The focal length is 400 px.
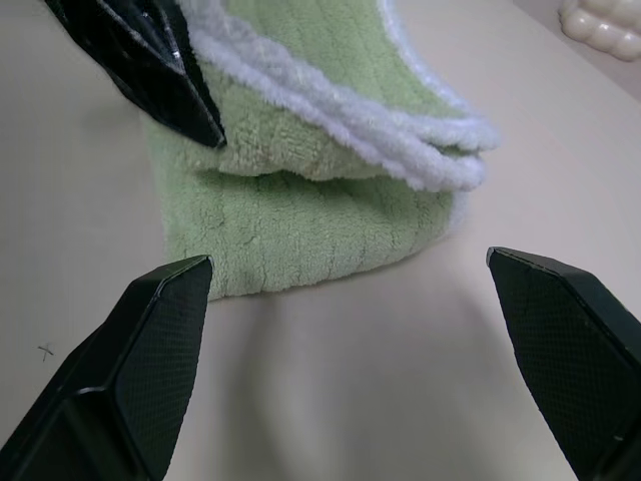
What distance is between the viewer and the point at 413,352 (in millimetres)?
136

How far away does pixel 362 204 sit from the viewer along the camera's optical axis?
0.468 feet

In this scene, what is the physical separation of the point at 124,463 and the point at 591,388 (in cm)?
7.6

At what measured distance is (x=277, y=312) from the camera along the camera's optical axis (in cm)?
13.8

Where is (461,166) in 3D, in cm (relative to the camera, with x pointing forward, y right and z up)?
(10.5, 3.9, 2.0)

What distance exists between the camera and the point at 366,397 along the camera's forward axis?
0.416 feet

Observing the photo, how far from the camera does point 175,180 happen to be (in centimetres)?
13.6

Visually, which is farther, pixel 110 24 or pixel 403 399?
pixel 403 399

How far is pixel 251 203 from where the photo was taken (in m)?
0.135

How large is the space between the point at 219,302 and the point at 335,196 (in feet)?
0.179

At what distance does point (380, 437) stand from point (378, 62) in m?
0.118

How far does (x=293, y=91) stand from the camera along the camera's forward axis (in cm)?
8.5

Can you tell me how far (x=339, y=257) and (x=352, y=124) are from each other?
58 mm

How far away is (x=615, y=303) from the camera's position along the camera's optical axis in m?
0.068

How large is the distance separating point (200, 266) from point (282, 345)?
0.168 ft

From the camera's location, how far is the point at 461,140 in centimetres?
10.5

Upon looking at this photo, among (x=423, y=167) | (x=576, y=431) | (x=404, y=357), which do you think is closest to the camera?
(x=576, y=431)

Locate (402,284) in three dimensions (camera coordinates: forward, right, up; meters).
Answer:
(0.153, 0.034, -0.017)

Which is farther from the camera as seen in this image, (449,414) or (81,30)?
(449,414)

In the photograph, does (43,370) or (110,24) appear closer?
(110,24)

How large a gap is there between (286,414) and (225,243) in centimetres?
5.6

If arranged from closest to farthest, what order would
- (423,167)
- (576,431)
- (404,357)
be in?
(576,431) → (423,167) → (404,357)

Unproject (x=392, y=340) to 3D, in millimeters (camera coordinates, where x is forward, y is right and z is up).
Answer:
(139, 27, -35)
